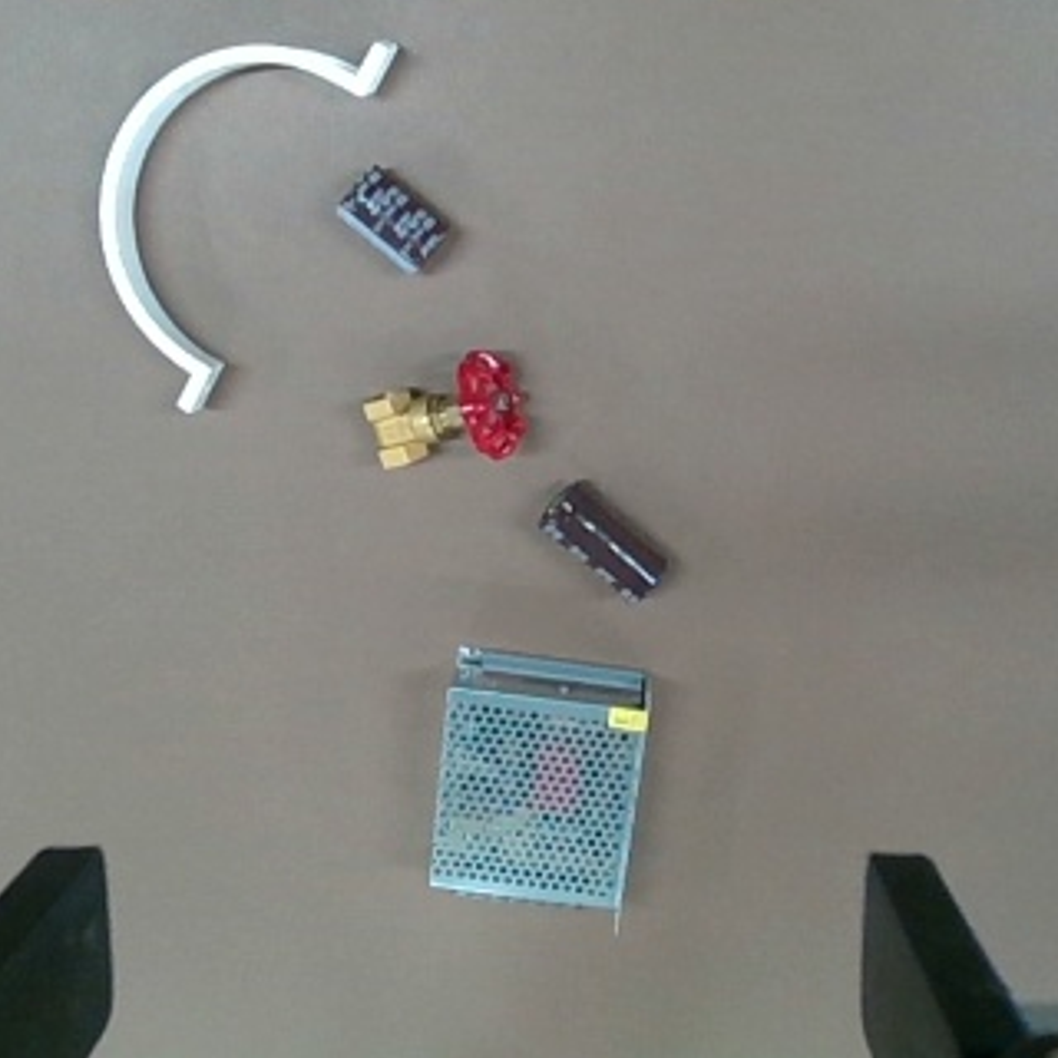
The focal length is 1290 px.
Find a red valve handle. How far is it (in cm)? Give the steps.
Position in the image: (494, 408)
Opposite edges: (480, 353), (506, 459)
Apparent size = sqrt((506 - 480)**2 + (459 - 353)**2) = 109 px
Physical size ~ 5.1 cm
Depth = focal length * physical size / apparent size = 1290 * 5.1 / 109 = 60.4 cm
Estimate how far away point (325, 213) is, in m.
0.62
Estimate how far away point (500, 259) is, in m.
0.62
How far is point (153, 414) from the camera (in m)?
0.64
